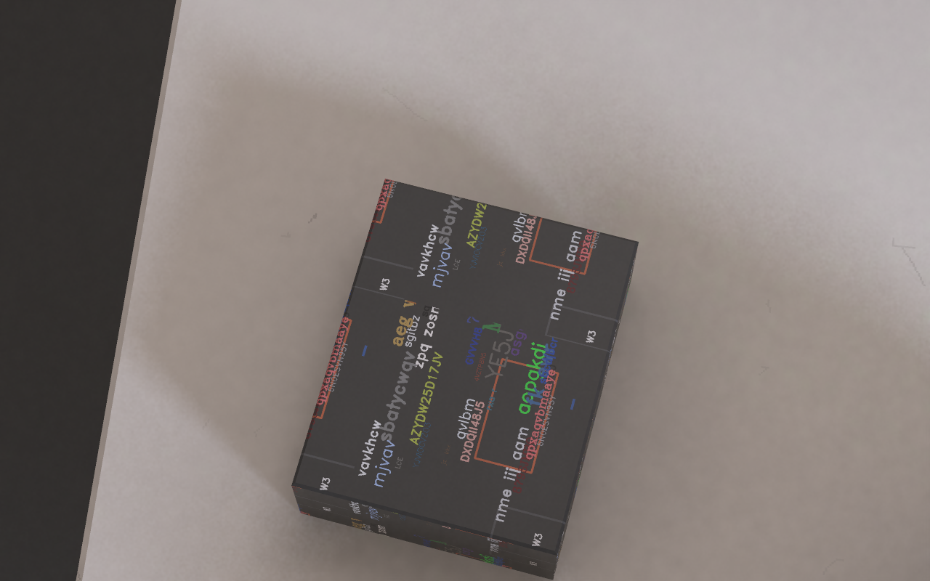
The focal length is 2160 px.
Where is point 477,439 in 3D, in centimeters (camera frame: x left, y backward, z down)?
(-0.3, -52.8, 3.6)

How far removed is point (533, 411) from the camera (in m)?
0.530

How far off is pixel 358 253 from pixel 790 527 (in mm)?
134

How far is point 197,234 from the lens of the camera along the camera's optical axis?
57.8 centimetres

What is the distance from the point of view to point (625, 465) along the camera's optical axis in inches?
21.92

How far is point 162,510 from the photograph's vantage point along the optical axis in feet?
1.816

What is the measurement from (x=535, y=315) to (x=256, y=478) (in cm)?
8.5

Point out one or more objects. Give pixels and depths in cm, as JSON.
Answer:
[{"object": "box", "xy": [466, 378], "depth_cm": 53.3}]

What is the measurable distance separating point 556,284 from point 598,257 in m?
0.013

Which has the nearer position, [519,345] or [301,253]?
[519,345]

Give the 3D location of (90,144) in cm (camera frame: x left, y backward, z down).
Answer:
(28.1, -161.7, -10.9)

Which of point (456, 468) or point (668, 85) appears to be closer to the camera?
point (456, 468)

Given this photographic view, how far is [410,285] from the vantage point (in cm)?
54.1

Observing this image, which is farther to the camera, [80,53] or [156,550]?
[80,53]

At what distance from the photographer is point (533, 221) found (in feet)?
1.793

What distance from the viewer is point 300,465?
1.725 ft

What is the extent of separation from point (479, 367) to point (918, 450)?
11.8cm

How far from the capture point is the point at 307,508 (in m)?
0.544
